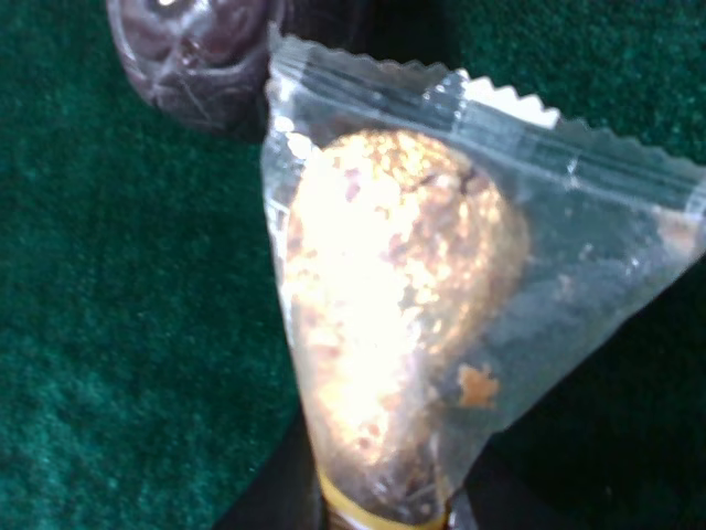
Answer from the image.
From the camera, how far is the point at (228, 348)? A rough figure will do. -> Approximately 8 in.
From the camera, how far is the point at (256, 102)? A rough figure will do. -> Approximately 6 in.
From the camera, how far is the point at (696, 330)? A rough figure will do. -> Approximately 5 in.
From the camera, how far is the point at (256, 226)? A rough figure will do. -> Approximately 8 in.
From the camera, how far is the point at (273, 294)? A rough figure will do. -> Approximately 7 in.
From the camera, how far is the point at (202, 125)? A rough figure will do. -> Approximately 6 in.
